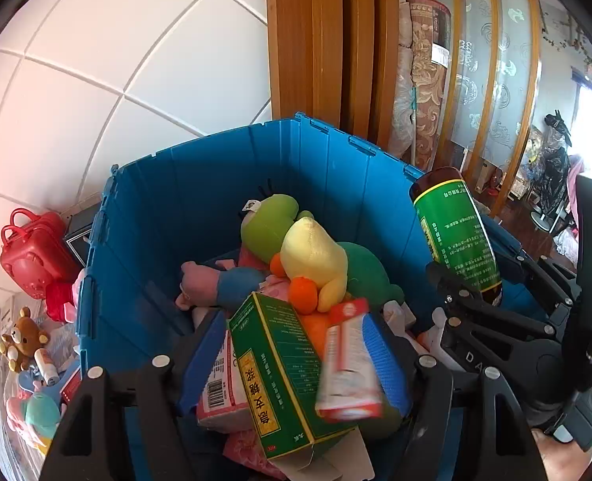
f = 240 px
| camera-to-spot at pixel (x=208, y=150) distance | 442 millimeters |
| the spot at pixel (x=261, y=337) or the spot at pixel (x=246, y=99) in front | the spot at pixel (x=261, y=337) |
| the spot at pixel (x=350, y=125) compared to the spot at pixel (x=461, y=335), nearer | the spot at pixel (x=461, y=335) |
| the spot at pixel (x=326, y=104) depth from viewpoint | 682 millimeters |
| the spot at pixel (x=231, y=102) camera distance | 658 millimeters |
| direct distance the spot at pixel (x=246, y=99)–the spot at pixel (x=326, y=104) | 256 millimeters |
